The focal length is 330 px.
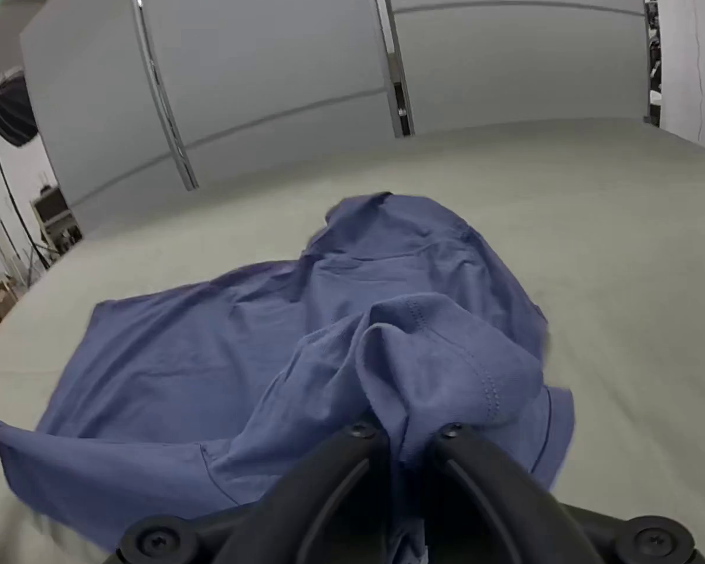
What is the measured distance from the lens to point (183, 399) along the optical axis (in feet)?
0.951

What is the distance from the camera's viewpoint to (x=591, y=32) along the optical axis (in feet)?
2.884

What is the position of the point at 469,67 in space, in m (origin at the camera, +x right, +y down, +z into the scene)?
(0.428, -0.841, 1.068)

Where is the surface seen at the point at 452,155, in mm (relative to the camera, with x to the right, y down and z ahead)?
(209, -273, 658)

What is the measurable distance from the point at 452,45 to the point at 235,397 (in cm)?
133.9

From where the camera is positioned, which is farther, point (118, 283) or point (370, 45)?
point (370, 45)

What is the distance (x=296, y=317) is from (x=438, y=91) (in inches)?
46.53

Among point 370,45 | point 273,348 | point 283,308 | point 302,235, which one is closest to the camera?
point 273,348

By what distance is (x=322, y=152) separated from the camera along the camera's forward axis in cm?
135.1

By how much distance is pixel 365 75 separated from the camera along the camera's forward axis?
3.775 ft

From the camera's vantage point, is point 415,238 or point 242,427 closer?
point 242,427

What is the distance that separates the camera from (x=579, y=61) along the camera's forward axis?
96.8 centimetres

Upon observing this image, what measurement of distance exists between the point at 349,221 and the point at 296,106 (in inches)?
41.94

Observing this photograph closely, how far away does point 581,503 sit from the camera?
132 mm

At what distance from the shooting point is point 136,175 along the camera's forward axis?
1.439 meters

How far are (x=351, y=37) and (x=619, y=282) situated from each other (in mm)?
1275

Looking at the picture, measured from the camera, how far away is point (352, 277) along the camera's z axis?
353mm

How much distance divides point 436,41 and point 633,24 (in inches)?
37.62

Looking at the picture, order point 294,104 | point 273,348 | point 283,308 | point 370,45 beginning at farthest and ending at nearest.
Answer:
1. point 294,104
2. point 370,45
3. point 283,308
4. point 273,348

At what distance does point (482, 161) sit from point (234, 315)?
0.522 metres

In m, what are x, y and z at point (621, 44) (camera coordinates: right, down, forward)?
(1.128, -1.060, 0.868)

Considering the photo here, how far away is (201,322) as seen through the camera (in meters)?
0.382
